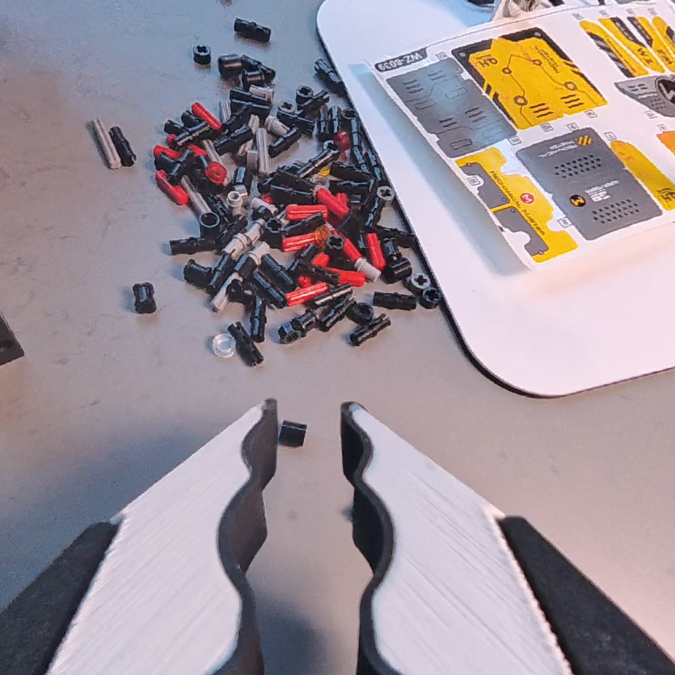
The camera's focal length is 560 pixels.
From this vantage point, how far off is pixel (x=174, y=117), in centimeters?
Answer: 25 centimeters
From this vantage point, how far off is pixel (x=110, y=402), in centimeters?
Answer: 18 centimeters
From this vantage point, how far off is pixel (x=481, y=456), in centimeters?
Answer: 19 centimeters
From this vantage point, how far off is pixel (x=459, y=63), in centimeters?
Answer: 29 centimeters
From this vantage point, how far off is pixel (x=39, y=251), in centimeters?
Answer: 20 centimeters
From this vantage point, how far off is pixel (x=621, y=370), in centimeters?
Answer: 21 centimeters
